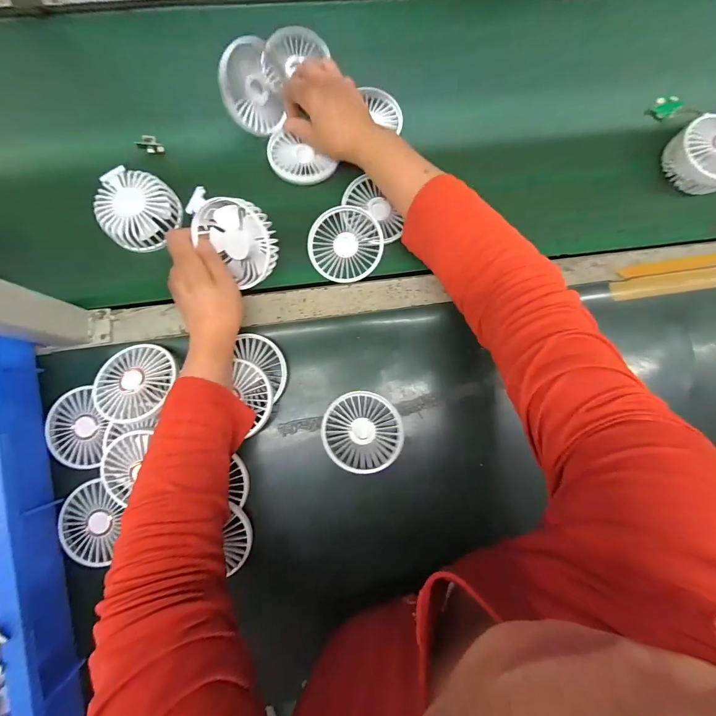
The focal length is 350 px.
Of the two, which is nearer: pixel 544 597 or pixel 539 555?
pixel 544 597

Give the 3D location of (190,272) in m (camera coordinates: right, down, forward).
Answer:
(-0.168, -0.086, 0.349)

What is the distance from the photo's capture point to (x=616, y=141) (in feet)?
1.56

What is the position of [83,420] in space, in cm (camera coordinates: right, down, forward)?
(-30.5, 7.0, 38.6)

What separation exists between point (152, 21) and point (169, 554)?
25.17 inches

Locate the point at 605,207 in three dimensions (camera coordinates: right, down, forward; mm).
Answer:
(363, -221, 510)

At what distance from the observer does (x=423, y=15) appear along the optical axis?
0.55 meters

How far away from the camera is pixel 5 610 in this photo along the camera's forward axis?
298 mm

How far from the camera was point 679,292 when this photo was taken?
0.42 m

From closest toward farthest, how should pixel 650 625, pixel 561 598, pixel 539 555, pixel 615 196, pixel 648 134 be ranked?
pixel 650 625
pixel 561 598
pixel 539 555
pixel 648 134
pixel 615 196

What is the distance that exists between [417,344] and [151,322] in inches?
12.26

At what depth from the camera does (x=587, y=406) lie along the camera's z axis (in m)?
0.23

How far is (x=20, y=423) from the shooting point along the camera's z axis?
346mm

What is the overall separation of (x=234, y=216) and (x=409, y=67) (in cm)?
48.4

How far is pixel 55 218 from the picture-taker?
0.44 metres

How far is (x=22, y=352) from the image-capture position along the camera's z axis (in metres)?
0.37

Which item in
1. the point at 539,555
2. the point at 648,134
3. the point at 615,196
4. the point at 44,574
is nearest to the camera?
the point at 539,555

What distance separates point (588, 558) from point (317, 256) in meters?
0.38

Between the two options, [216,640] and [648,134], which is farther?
[648,134]

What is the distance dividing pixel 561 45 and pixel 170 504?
75.0 cm

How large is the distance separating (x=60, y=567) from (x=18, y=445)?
13.6 centimetres

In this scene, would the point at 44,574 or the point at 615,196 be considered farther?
the point at 615,196

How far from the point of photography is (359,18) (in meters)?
0.57
